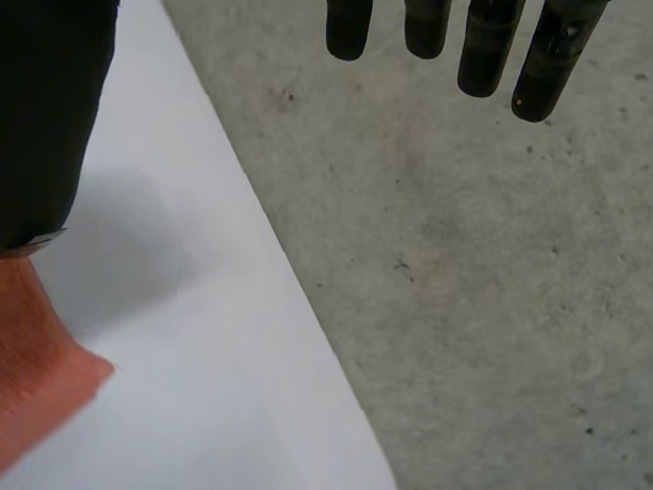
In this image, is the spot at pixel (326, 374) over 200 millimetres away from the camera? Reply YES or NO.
YES

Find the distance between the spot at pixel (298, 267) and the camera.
52 centimetres

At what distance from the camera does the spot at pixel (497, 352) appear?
49 centimetres

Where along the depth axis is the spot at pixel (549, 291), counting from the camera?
47 centimetres

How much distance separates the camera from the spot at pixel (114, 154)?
31 centimetres

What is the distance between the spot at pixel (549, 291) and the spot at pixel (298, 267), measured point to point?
25 centimetres

